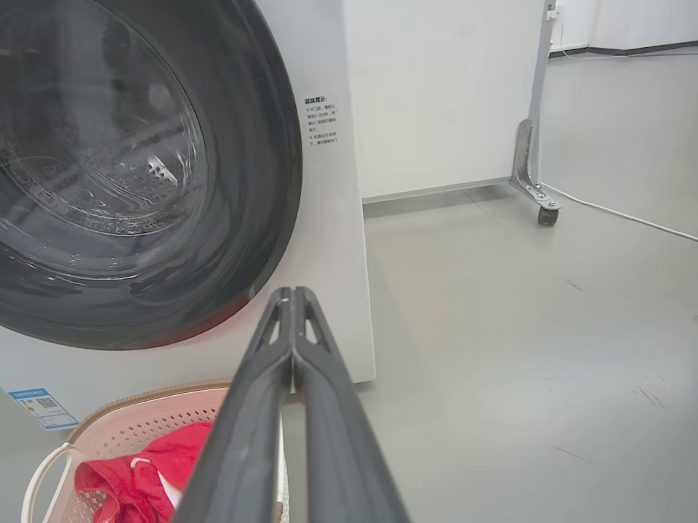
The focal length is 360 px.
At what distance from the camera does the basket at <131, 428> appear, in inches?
~19 inches.

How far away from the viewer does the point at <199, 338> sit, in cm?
~50 centimetres.

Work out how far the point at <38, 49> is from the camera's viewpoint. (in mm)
~320 millimetres.

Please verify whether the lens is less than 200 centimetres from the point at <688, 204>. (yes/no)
Yes.

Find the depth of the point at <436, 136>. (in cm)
~102 centimetres.

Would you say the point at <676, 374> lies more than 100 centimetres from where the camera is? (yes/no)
No.

